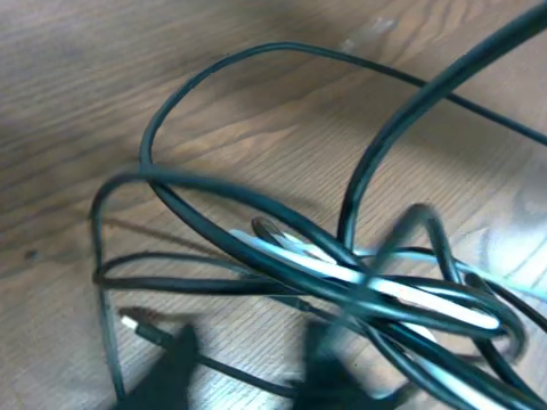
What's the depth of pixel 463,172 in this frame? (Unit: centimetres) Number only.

38.0

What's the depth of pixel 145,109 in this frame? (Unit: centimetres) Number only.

26.6

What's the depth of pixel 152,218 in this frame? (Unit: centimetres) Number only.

24.6

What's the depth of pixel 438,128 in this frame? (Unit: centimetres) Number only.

38.4

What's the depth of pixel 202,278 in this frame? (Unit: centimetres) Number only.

24.7

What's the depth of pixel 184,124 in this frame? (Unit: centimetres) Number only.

27.5

